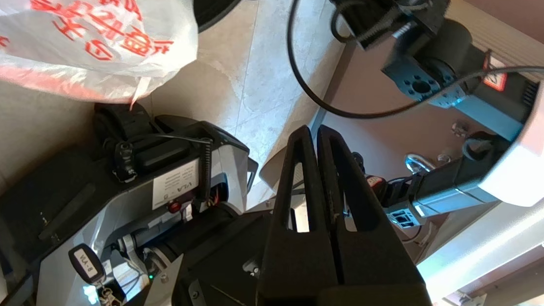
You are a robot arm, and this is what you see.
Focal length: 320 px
- the surface at 266,147 camera range (cm): 138.6
- the surface at 475,26 depth (from camera) (cm): 66.0
- the surface at 363,93 vs the surface at 46,156 closest: surface at 46,156
